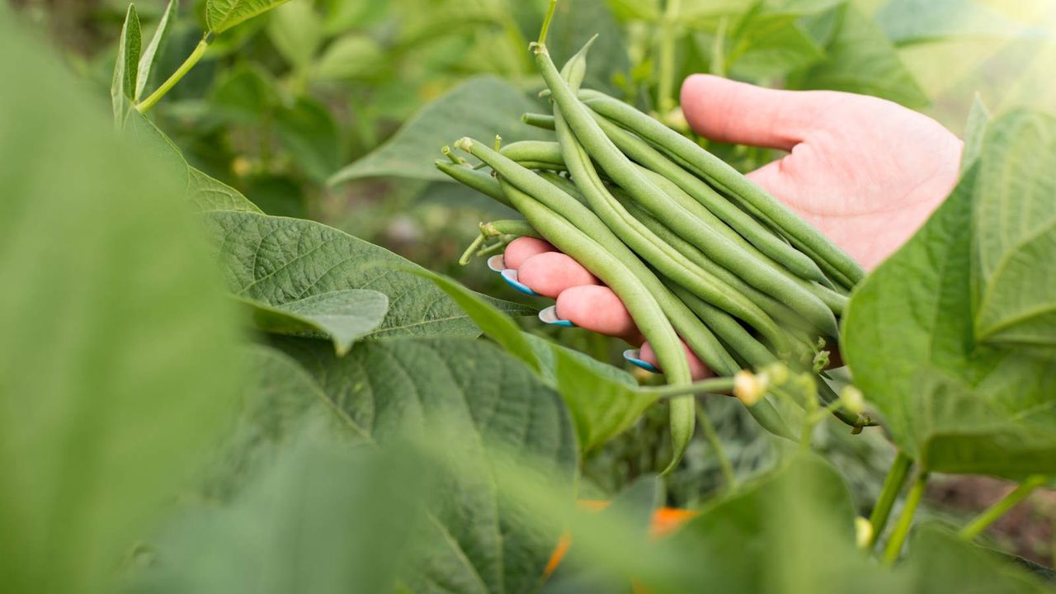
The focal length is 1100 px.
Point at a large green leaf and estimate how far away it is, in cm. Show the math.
Position in the image: (332, 269)
Opposite edges: (208, 230), (528, 310)
Apparent span = √((528 - 208)² + (310 - 230)²) = 330 px
Physical span ≈ 9.3 cm
Depth = focal length · physical span / apparent span = 1100 · 9.3 / 330 = 31.0 cm
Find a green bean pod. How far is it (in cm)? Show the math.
Position in the image: (620, 252)
Opposite edges: (468, 139), (712, 367)
Apparent span = √((712 - 468)² + (367 - 139)²) = 334 px
Physical span ≈ 11.9 cm
Depth = focal length · physical span / apparent span = 1100 · 11.9 / 334 = 39.2 cm
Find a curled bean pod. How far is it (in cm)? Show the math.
Position in the image: (622, 289)
Opposite edges: (504, 180), (692, 433)
Apparent span = √((692 - 504)² + (433 - 180)²) = 315 px
Physical span ≈ 10.8 cm
Depth = focal length · physical span / apparent span = 1100 · 10.8 / 315 = 37.7 cm
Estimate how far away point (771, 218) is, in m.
0.390
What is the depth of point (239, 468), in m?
0.239
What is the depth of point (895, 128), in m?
0.456
